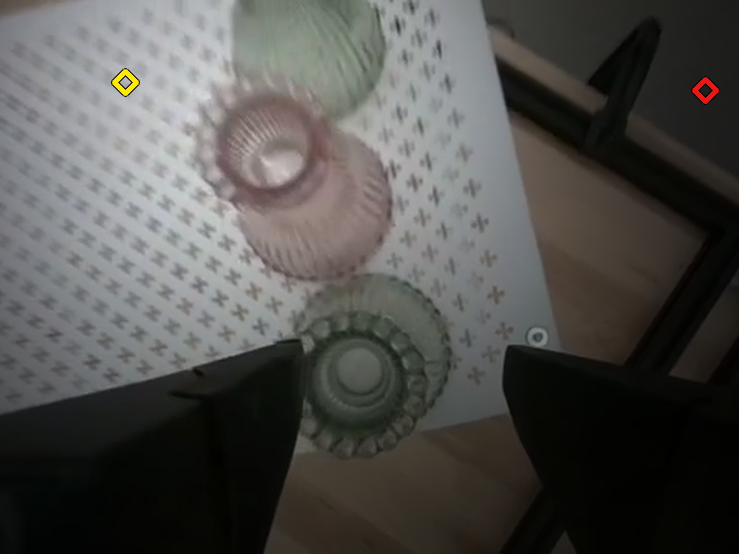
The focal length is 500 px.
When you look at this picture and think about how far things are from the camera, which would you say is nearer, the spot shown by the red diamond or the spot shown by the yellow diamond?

The spot shown by the yellow diamond, I think.

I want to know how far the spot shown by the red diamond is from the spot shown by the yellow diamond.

About 1.375 meters apart.

